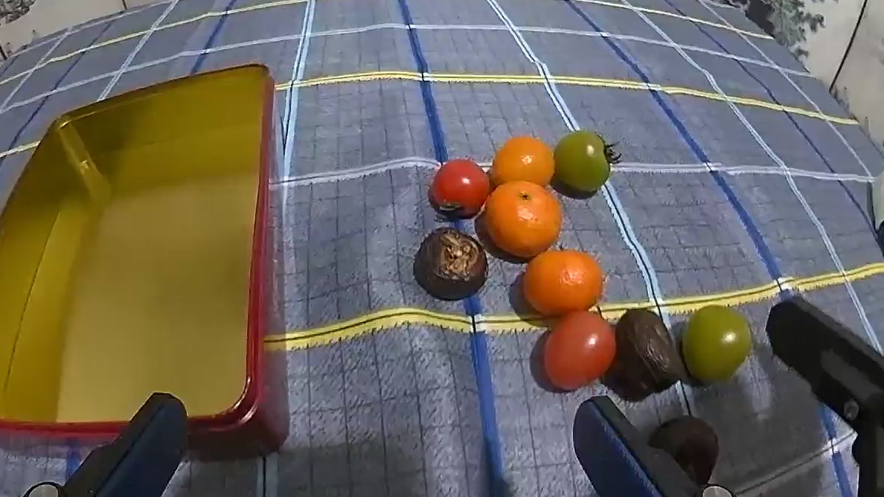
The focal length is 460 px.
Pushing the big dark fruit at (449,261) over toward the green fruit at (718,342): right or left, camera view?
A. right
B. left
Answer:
A
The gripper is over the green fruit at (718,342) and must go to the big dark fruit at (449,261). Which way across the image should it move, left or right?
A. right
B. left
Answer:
B
